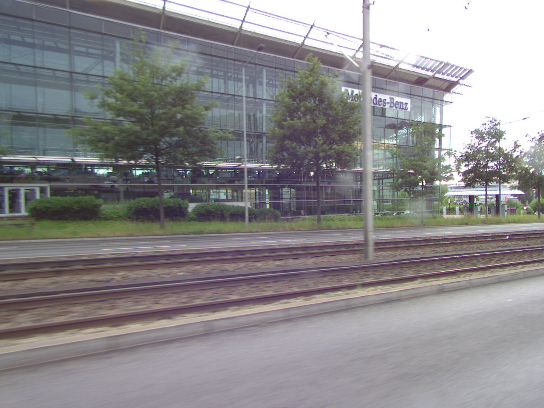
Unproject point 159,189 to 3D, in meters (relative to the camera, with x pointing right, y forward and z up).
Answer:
(-6.93, 21.06, 0.88)

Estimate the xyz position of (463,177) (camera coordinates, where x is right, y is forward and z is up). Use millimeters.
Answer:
(22917, 39076, 3068)

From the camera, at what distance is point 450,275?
644 cm

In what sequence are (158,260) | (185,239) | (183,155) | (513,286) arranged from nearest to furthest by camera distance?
(513,286) → (158,260) → (185,239) → (183,155)

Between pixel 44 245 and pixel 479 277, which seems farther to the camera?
pixel 44 245

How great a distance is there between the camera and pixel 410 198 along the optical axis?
103 ft

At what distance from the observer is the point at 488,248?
12421 mm

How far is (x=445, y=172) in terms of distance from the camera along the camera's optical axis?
101 feet

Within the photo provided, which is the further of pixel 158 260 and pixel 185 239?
pixel 185 239

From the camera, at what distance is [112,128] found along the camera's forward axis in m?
17.8

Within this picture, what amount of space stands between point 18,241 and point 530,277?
19.5 metres

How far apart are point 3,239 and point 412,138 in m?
31.9

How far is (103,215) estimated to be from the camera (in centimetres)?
2525

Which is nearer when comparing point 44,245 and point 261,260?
point 261,260

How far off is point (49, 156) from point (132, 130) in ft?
49.0

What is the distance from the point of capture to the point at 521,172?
141ft

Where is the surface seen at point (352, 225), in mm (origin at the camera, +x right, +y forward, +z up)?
(6514, 26931, -1718)

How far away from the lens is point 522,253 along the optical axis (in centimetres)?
1139

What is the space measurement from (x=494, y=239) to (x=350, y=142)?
15.6 m

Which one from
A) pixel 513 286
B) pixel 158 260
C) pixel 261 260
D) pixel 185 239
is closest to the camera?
pixel 513 286

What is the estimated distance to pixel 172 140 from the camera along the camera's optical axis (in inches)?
787

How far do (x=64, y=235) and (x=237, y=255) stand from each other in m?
13.1

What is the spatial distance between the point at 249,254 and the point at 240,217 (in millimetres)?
20572
